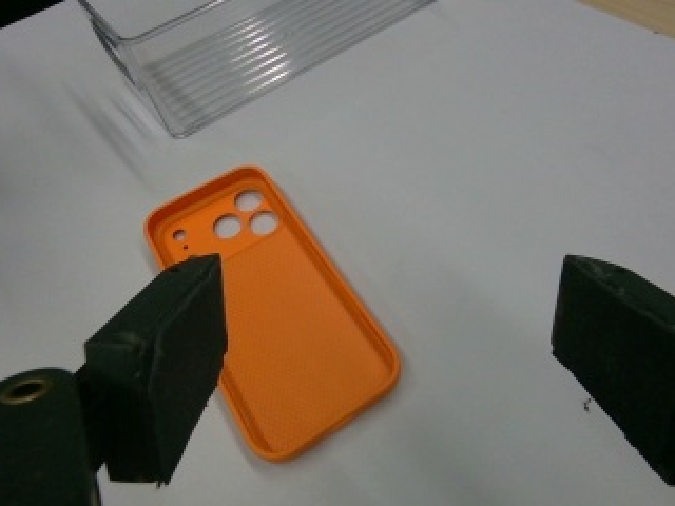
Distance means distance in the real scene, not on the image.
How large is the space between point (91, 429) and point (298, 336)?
0.157m

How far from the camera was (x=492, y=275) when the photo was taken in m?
0.232

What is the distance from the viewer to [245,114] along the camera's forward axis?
1.039 feet

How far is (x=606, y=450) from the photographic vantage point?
0.183 meters

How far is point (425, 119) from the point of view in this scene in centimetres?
29.9

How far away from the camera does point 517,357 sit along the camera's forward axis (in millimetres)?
208

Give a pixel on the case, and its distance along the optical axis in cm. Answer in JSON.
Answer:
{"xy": [273, 338], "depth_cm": 22.2}

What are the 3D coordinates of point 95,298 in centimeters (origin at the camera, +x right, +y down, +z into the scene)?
(-12.9, 2.4, 24.7)

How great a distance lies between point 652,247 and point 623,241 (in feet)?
0.047

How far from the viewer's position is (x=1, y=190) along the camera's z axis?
0.979ft

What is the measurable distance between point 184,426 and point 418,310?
0.535 feet

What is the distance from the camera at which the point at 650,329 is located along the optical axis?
69mm

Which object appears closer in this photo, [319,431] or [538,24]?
[319,431]

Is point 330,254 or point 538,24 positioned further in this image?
point 538,24

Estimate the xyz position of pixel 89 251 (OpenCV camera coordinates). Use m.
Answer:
(-0.142, -0.001, 0.265)

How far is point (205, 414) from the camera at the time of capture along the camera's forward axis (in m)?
0.208

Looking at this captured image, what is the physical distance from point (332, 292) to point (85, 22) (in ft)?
1.156

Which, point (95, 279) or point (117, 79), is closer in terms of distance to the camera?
point (95, 279)
